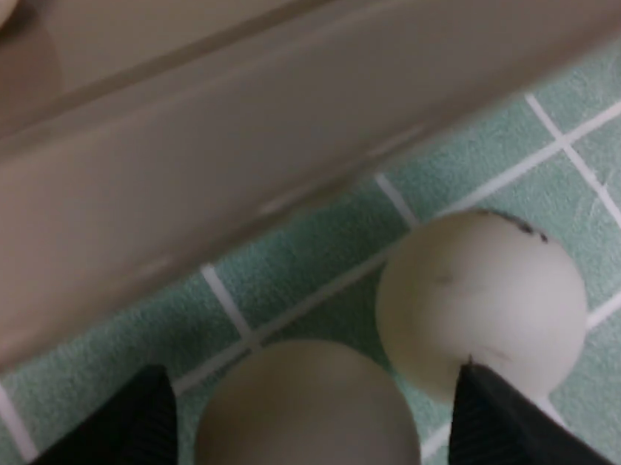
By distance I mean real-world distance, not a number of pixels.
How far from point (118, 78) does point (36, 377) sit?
70 mm

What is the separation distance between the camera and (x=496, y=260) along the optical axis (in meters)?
0.12

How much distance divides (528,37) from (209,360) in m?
0.09

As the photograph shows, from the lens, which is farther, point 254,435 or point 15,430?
point 15,430

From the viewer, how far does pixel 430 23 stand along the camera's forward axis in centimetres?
7.2

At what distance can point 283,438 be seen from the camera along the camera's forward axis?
10.2 cm

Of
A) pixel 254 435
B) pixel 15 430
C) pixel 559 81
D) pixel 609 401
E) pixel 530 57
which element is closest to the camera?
pixel 530 57

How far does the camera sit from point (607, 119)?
0.18m

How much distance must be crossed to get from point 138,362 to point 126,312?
0.01m

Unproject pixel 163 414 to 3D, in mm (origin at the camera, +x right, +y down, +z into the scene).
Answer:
(-24, 29, 107)

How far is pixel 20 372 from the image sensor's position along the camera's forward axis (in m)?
0.13

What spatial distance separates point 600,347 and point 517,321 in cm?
5.1

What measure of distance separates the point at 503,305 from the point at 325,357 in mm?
34

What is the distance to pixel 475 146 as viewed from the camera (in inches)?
6.68

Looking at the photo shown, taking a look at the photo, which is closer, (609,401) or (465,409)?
(465,409)

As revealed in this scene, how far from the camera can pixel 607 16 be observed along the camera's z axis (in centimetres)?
7.7

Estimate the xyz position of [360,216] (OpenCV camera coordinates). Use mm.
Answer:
(12, -4, 157)

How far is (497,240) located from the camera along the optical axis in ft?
0.40

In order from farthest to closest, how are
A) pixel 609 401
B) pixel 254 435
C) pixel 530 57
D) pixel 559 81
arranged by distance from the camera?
pixel 559 81 > pixel 609 401 > pixel 254 435 > pixel 530 57

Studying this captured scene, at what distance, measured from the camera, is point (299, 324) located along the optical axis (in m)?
0.15

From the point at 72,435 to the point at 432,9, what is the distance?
70mm

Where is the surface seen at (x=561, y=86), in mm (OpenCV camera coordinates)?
(67, -39, 182)

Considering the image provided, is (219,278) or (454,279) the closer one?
(454,279)
